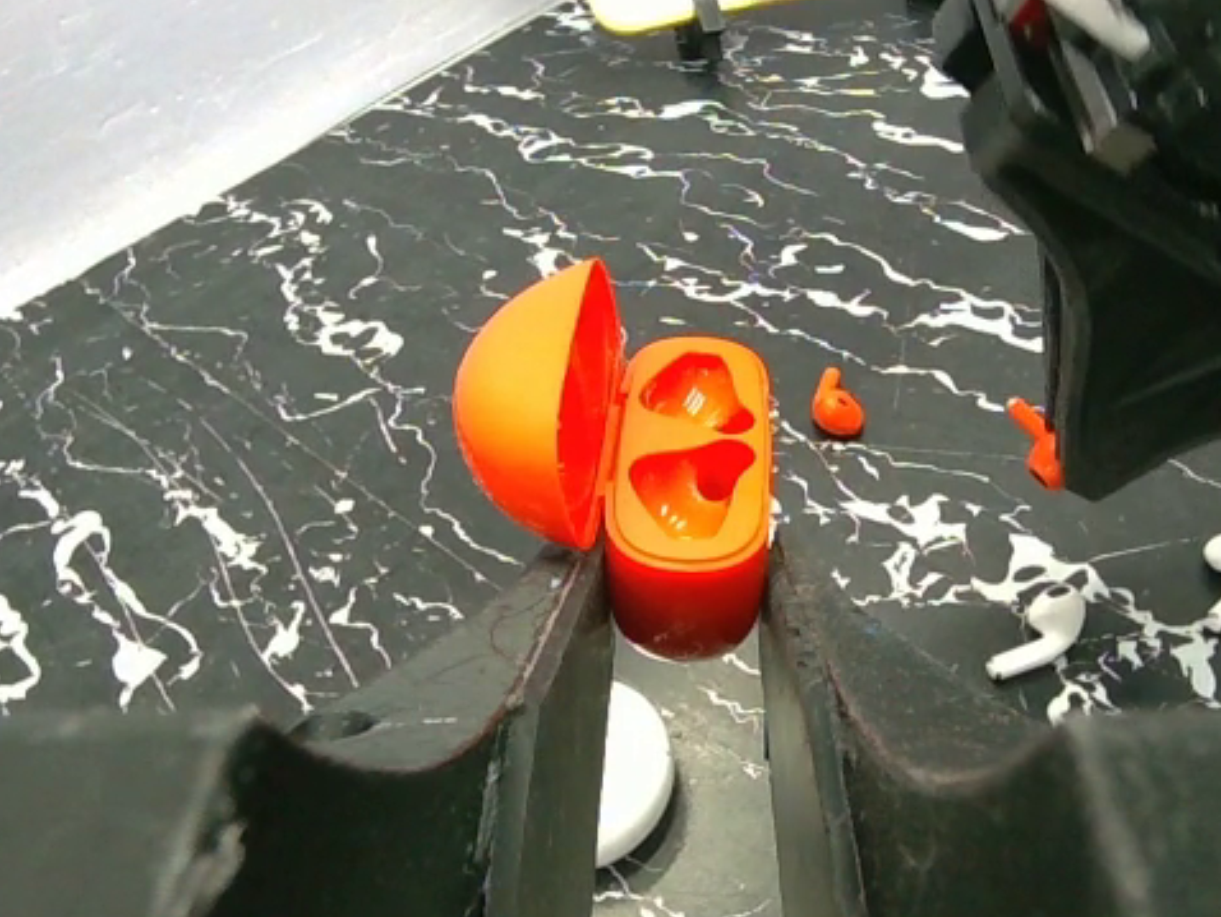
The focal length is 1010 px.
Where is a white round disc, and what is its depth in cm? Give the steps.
Location: (634, 795)
Opposite edges: (631, 849), (645, 699)
Span in pixels = sqrt((645 - 631)^2 + (849 - 699)^2) = 151 px
Real span ≈ 3.8 cm
Depth = focal length * real span / span in pixels = 1010 * 3.8 / 151 = 25.4 cm
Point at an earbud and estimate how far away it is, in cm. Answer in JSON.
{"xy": [1056, 616], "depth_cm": 27.5}
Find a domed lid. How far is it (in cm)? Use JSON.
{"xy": [540, 379], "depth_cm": 11.7}
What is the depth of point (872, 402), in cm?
35.3
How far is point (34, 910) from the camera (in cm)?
2.9
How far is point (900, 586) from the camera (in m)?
0.297
